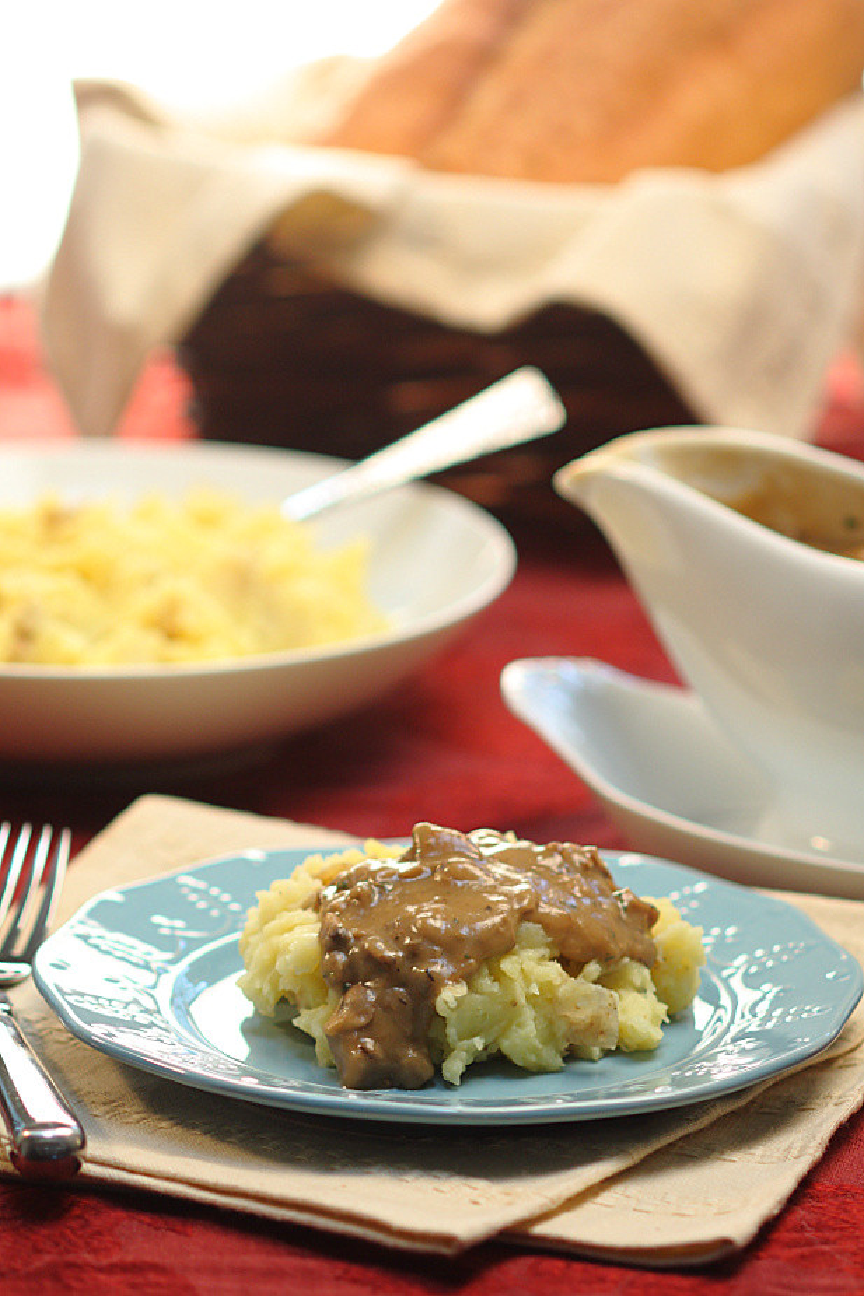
Q1. Which measures more along its longest side: the mashed potato mound at (492, 999) or the blue plate?
A1. Probably the blue plate.

Q2. distance camera the brown gravy at (454, 935)
In m, please.
A2. Roughly 0.463 m from the viewpoint.

Q3. Could you estimate how far the mashed potato mound at (492, 999) is from the camera? In m, please.
A3. That's 0.461 m.

